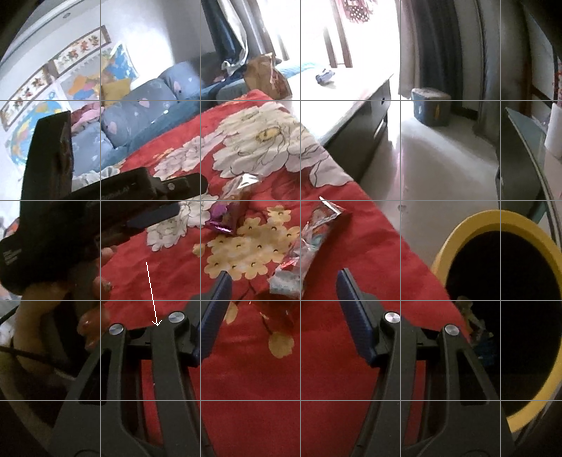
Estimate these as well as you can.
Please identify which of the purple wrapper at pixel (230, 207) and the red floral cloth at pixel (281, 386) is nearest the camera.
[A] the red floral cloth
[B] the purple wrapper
[A] the red floral cloth
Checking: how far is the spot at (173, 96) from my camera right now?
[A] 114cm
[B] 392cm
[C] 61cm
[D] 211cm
[D] 211cm
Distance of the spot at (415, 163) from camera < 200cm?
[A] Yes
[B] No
[A] Yes
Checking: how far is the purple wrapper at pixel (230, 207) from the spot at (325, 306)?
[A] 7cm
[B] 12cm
[B] 12cm
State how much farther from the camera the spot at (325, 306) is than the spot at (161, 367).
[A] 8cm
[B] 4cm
[A] 8cm
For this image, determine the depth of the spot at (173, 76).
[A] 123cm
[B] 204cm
[B] 204cm
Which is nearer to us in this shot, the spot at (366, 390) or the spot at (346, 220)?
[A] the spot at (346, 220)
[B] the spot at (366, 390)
[B] the spot at (366, 390)
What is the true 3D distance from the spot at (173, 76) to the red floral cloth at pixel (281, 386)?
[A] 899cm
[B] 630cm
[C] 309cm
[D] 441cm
[C] 309cm
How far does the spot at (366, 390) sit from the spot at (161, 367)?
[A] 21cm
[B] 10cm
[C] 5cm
[B] 10cm
